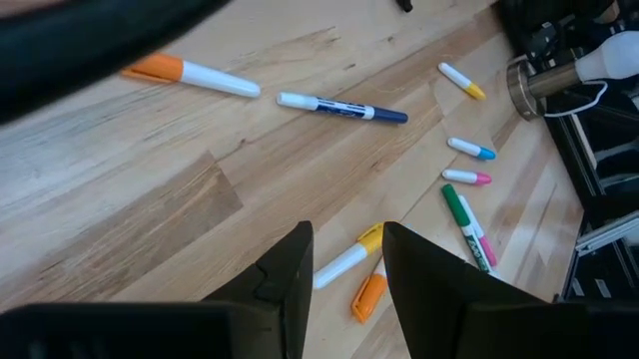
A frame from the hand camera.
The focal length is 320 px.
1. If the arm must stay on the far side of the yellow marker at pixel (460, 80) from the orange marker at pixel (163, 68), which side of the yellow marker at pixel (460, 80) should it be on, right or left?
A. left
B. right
B.
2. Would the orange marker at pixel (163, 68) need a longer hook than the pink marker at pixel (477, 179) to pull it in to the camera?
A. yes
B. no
B.
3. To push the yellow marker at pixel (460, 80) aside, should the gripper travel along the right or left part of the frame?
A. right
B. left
A.
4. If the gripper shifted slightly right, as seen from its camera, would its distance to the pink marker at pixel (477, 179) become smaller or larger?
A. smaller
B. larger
A.
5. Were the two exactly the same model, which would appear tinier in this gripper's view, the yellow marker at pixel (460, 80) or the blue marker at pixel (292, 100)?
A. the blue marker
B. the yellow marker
B.
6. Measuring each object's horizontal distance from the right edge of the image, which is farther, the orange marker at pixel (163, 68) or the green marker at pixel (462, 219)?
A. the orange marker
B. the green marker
A.
